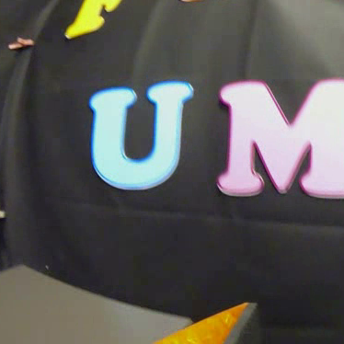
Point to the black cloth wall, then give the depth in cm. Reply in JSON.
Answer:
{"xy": [324, 248], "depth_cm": 61.8}

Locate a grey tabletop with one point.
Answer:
(21, 322)

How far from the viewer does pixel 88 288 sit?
95.8 centimetres

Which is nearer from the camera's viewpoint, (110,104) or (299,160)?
(299,160)

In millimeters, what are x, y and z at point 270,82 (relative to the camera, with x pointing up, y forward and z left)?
(251, 676, -221)

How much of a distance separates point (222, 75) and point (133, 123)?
11.13 inches

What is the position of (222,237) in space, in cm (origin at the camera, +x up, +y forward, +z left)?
(-18.6, 73.5, -12.2)

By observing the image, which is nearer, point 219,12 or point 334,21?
point 334,21

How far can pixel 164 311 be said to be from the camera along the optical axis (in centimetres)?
82.5

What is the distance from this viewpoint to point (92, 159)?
91.0 cm

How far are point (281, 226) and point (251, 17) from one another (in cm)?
63.3

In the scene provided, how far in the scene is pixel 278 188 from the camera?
669mm

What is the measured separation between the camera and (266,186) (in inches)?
26.90

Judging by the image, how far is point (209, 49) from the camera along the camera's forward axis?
751mm

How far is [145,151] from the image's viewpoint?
2.710ft

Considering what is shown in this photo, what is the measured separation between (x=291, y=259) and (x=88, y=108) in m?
0.773

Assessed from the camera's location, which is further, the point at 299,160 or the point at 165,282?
the point at 165,282

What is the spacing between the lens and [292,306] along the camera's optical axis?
655 millimetres

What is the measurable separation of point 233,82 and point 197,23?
25.1cm
